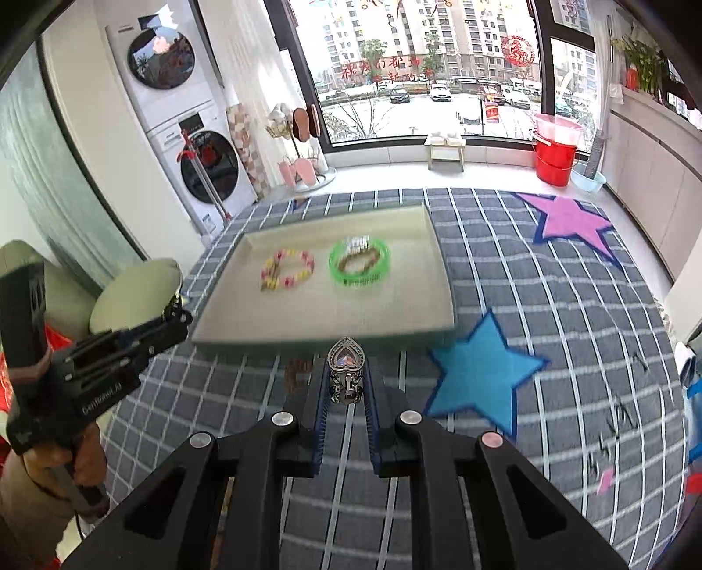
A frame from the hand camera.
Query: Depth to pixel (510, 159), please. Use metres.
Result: Roughly 1.49 m from the viewpoint.
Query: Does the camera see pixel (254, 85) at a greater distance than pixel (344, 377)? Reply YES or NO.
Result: YES
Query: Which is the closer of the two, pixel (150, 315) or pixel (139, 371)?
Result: It's pixel (139, 371).
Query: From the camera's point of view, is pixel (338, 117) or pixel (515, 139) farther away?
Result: It would be pixel (338, 117).
